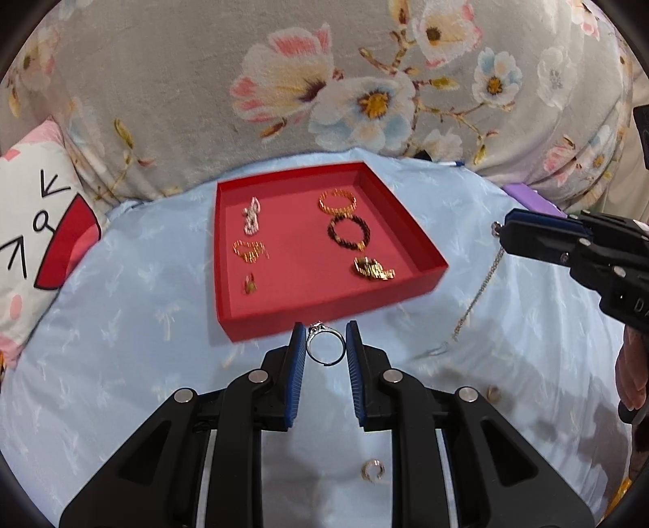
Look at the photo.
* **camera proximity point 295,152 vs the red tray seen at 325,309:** the red tray seen at 325,309
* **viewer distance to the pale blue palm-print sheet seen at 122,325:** 22 centimetres
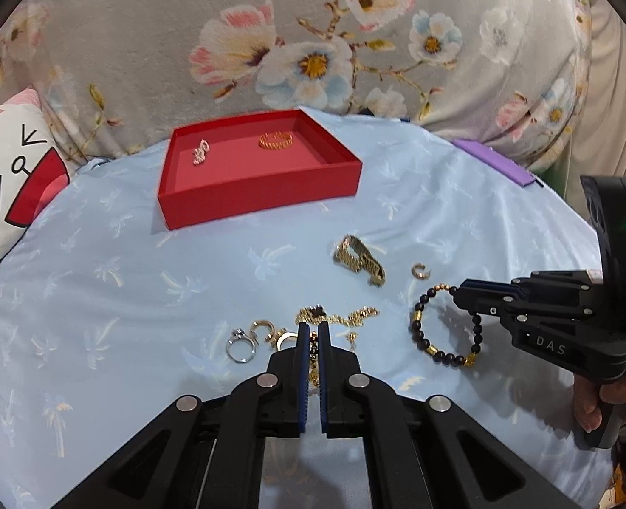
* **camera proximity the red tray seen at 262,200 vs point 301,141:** the red tray seen at 262,200
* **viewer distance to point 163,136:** 48 centimetres
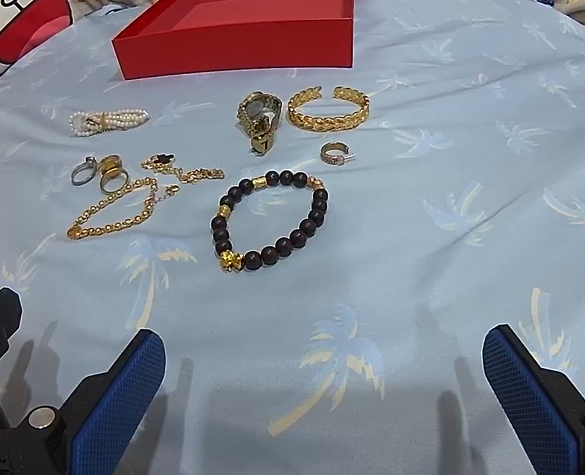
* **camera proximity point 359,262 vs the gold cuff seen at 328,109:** point 359,262
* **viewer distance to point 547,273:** 16 centimetres
